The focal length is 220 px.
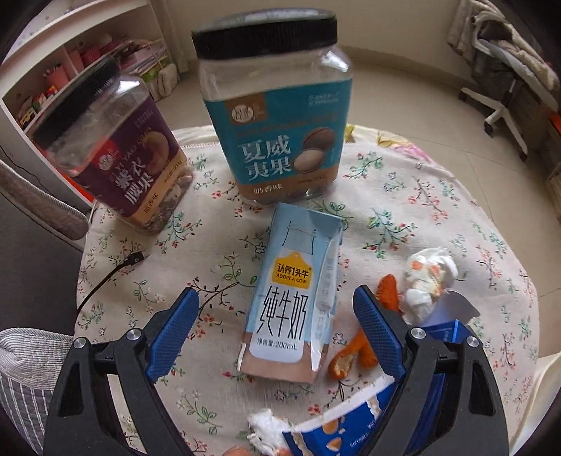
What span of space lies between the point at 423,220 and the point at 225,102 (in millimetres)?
192

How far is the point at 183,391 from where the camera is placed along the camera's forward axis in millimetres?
133

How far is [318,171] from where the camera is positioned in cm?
15.1

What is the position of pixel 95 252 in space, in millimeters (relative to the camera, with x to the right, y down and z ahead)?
(-223, 24, 197)

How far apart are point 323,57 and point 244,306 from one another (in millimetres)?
173

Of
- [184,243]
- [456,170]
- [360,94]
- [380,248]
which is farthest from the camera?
[360,94]

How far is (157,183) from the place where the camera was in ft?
0.572

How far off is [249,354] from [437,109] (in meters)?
1.130

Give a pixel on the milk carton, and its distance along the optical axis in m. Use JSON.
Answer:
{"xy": [293, 298], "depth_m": 0.129}

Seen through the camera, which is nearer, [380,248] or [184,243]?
[380,248]

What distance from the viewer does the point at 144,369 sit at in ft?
0.173

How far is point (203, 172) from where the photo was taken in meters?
0.221

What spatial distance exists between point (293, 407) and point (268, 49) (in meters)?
0.221

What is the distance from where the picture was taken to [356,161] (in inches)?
8.22

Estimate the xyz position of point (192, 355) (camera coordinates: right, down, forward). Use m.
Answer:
(-0.068, 0.100, 0.146)

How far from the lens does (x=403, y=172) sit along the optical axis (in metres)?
0.199

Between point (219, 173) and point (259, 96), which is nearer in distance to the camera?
point (259, 96)

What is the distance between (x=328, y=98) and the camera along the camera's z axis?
0.098 m
